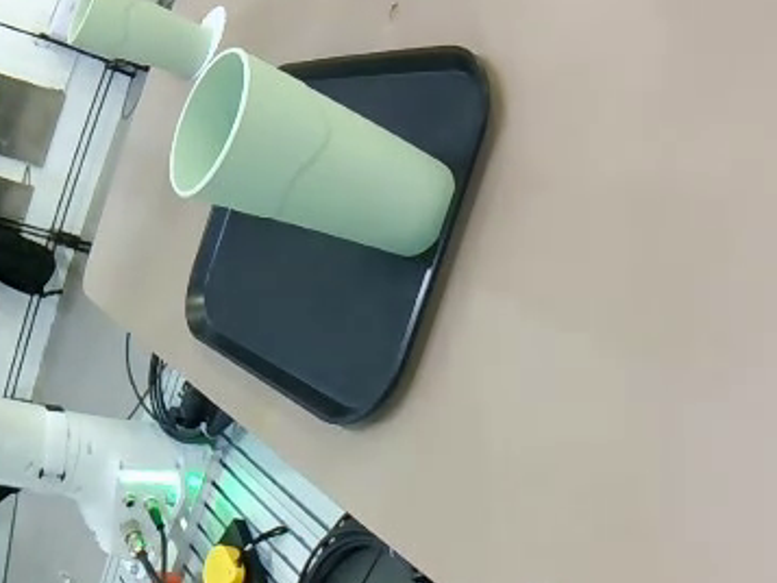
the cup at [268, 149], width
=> 7.1 cm.
